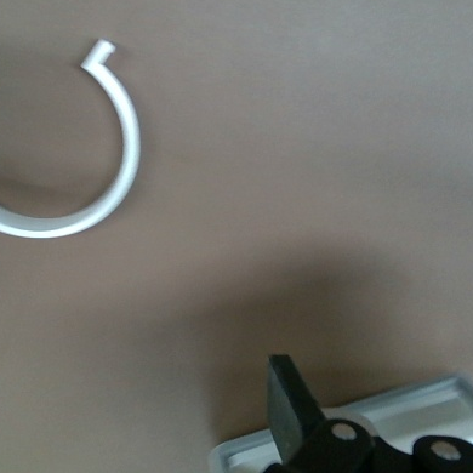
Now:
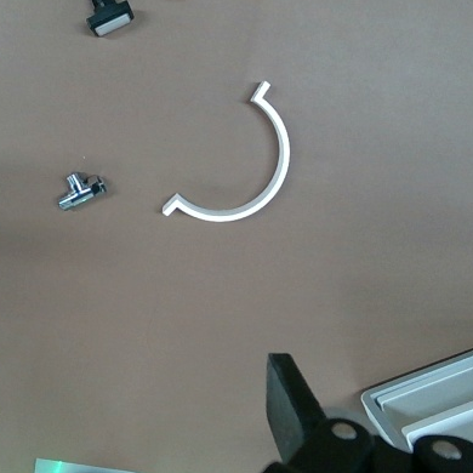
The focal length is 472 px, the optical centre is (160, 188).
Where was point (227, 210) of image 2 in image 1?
[49, 220]
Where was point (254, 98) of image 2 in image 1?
[87, 65]
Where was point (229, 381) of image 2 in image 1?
[52, 428]
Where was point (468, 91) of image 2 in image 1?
[399, 85]
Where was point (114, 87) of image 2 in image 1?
out of view
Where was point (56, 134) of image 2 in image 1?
out of view
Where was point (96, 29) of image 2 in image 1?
out of view
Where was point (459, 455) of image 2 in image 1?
on the gripper
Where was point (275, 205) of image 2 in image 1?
[119, 218]
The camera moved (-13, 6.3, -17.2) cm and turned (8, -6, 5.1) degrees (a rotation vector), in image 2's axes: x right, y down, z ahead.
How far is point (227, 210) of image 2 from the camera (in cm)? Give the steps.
Match in image 1: (49, 220)
Lens distortion: small
With the camera's turn undone = (49, 220) rotated by (-8, 6, -5.1) degrees = (105, 294)
Shift in x = 105 − 227 = -122 px
Pixels from centre = 105 − 160 = -55 px
Depth = (focal length × move right − pixels from centre × move ahead) / shift = (472 × (-13) − (-55) × (-17.2)) / (-122) = (-6136 − 946) / (-122) = -7082 / (-122) = 58.0 cm
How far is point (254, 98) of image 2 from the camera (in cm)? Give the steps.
Match in image 1: (87, 65)
Lens distortion: small
With the camera's turn undone = (87, 65) rotated by (-8, 6, -5.1) degrees = (131, 139)
Shift in x = 131 − 254 = -123 px
Pixels from centre = 131 − 160 = -29 px
Depth = (focal length × move right − pixels from centre × move ahead) / shift = (472 × (-13) − (-29) × (-17.2)) / (-123) = (-6136 − 498.8) / (-123) = -6634.8 / (-123) = 53.9 cm
